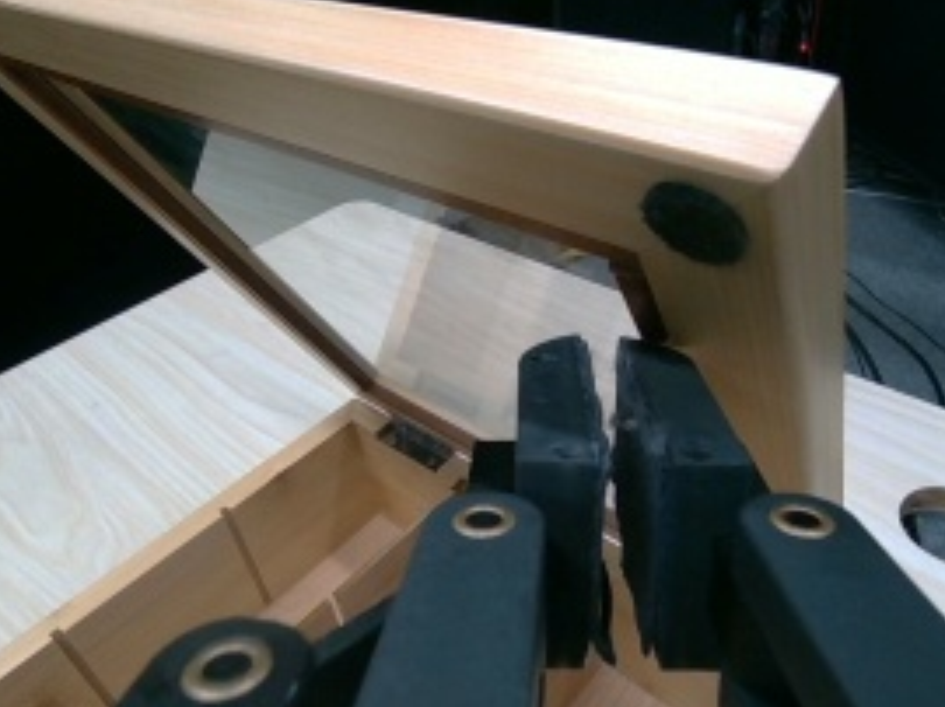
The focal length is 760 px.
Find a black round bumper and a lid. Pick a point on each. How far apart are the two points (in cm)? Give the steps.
Black round bumper: at (694, 222), depth ≈ 7.8 cm
Lid: at (372, 89), depth ≈ 9.1 cm
Offset in the image plane ≈ 4.0 cm
Depth offset = 9.1 - 7.8 = 1.3 cm
Distance = sqrt(offset in the image plane^2 + depth offset^2) = sqrt(4.0^2 + 1.3^2) = 4.2 cm
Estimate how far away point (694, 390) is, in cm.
9.0
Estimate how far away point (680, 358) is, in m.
0.099
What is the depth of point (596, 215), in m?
0.087
